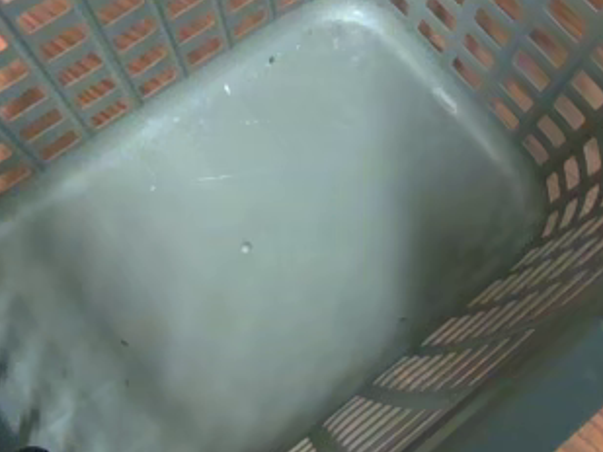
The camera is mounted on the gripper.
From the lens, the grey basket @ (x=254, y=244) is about 40.4 centimetres away.
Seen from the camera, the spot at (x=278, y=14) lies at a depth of 43.5 centimetres.
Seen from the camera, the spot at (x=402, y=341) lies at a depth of 38.5 centimetres.
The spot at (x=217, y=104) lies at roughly 43.0 centimetres from the camera.
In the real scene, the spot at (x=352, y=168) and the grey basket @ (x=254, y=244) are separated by 8.1 centimetres, point to point.
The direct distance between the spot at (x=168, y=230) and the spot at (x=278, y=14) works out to 16.3 centimetres.
